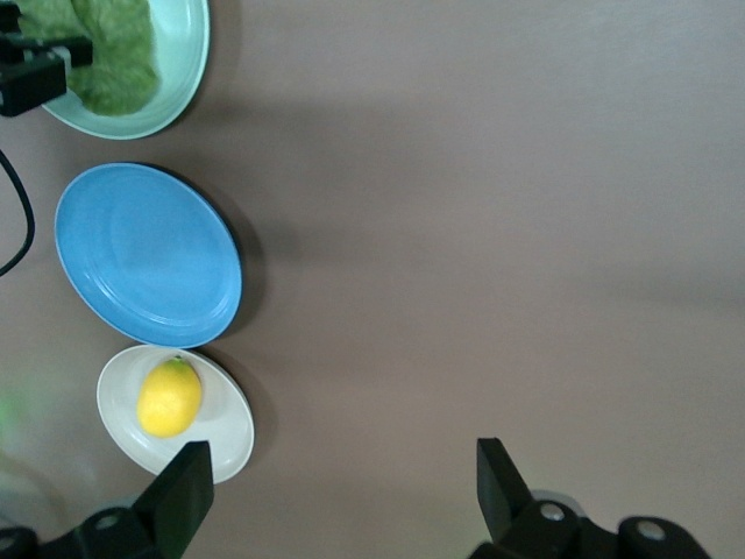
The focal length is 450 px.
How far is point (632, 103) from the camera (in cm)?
32.7
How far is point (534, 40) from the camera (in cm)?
32.2
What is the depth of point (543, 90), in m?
0.34
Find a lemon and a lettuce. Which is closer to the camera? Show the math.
Lemon: pixel (171, 398), depth ~ 48.2 cm
Lettuce: pixel (111, 52), depth ~ 37.3 cm
Compare the depths: 37.3 < 48.2
Closer: lettuce
